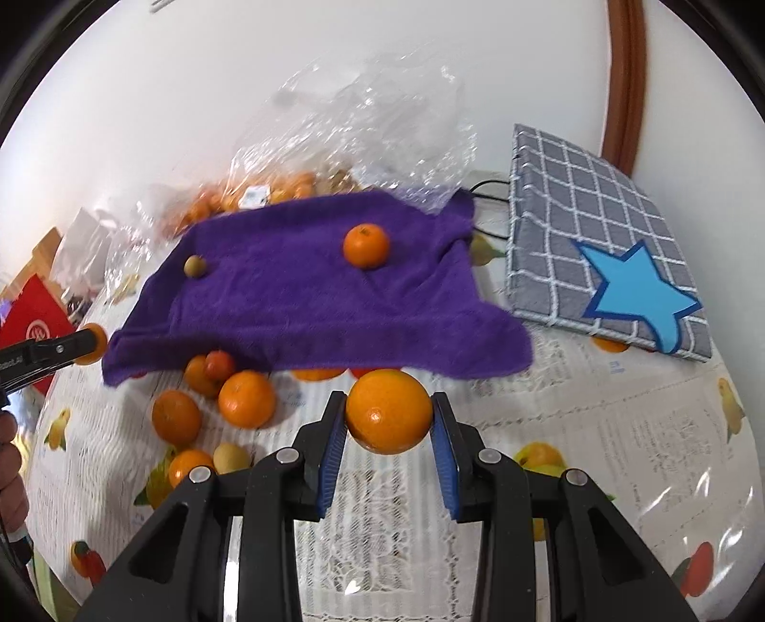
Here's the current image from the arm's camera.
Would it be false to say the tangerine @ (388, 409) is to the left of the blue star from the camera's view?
no

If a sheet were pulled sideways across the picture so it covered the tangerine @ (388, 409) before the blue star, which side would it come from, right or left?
left

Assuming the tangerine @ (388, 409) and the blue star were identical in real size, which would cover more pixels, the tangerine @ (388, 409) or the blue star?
the tangerine

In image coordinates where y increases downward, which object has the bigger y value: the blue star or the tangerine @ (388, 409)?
the tangerine

